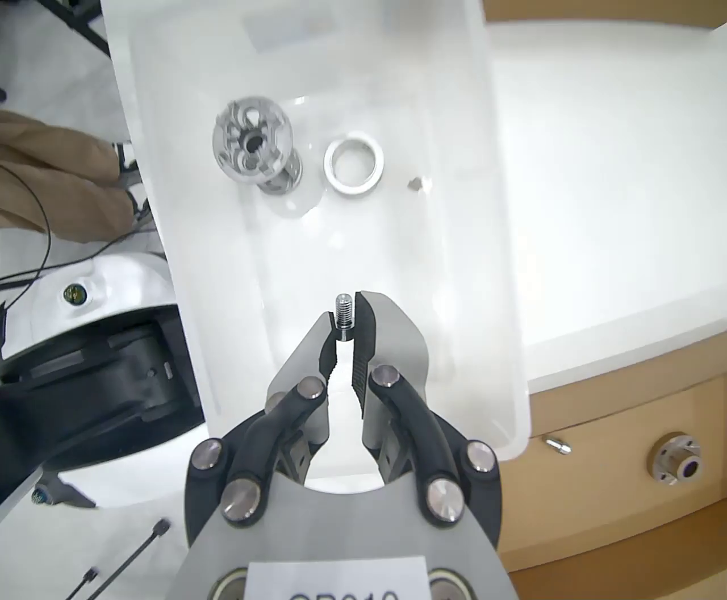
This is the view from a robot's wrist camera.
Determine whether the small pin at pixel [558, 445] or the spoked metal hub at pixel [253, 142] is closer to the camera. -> spoked metal hub
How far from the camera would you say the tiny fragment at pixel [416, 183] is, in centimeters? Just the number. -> 23.4
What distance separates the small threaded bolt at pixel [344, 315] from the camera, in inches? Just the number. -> 4.7
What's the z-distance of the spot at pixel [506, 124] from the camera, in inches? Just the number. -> 8.9
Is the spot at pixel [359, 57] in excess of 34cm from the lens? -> No
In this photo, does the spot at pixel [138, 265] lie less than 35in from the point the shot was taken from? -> Yes
